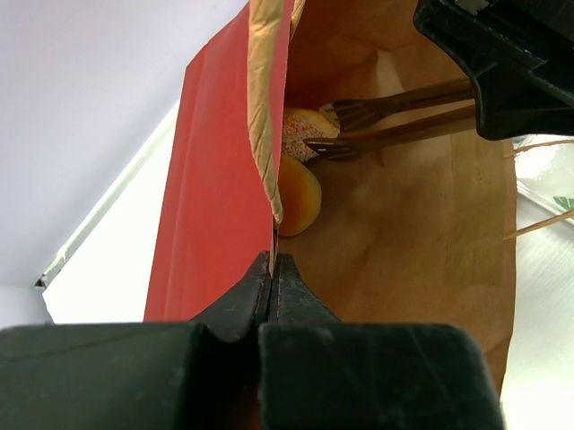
Locate a round golden bun with one point. x=299, y=193
Between point x=481, y=47 and point x=431, y=171, which is nearer the lens? Tell me briefly. Should be point x=481, y=47.
